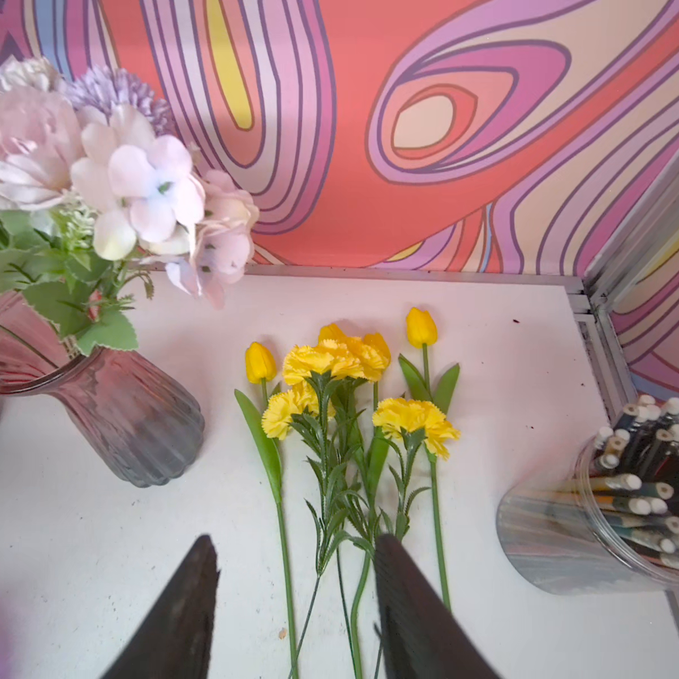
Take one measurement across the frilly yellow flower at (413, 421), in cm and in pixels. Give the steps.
True size ≈ 7.0 cm
Endpoints: (379, 403), (447, 439)
Apparent size = √((447 - 379)² + (439 - 403)²) = 77 px
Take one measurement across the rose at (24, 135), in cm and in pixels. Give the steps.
True size ≈ 5.4 cm
Endpoints: (20, 208), (28, 88)
Apparent size = √((28 - 20)² + (208 - 88)²) = 120 px
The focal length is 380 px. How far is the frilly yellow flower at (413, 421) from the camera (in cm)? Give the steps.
Distance from the camera = focal length × true size / apparent size = 380 × 7.0 / 77 = 34.5 cm
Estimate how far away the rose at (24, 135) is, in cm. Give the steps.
Distance from the camera = focal length × true size / apparent size = 380 × 5.4 / 120 = 17.1 cm
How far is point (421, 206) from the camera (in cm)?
47.2
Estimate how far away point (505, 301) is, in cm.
48.4
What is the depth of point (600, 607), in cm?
31.5
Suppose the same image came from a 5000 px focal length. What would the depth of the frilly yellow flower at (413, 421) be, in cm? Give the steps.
Distance from the camera = focal length × true size / apparent size = 5000 × 7.0 / 77 = 454.5 cm
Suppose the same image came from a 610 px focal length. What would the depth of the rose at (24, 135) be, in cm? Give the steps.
Distance from the camera = focal length × true size / apparent size = 610 × 5.4 / 120 = 27.4 cm
